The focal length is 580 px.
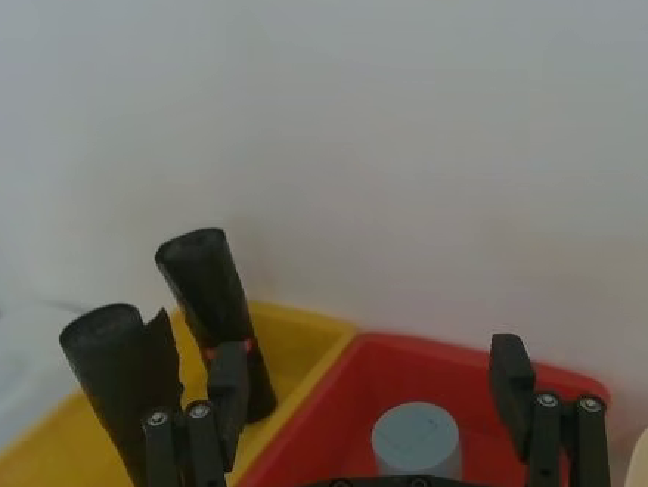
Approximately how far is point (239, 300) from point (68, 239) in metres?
0.283

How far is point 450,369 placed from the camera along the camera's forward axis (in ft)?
1.331

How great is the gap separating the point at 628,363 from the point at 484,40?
0.212 m

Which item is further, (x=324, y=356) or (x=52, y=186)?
(x=52, y=186)

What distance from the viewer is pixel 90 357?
1.091 feet

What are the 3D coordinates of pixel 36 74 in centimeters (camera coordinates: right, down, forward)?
(-25.4, -14.9, 51.4)

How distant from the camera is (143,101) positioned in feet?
1.513

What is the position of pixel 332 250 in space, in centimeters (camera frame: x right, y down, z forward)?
(0.7, 0.5, 43.9)

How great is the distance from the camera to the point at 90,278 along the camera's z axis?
641mm

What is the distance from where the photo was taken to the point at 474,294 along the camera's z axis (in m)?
0.387

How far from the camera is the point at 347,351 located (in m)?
0.434

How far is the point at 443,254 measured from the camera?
0.385 m

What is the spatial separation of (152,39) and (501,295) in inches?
12.06

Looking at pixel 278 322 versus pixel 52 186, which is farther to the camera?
pixel 52 186

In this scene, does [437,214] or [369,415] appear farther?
[369,415]

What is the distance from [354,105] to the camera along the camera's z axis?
36.2 centimetres

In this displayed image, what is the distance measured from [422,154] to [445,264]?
0.265ft

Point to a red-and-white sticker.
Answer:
[248,344]
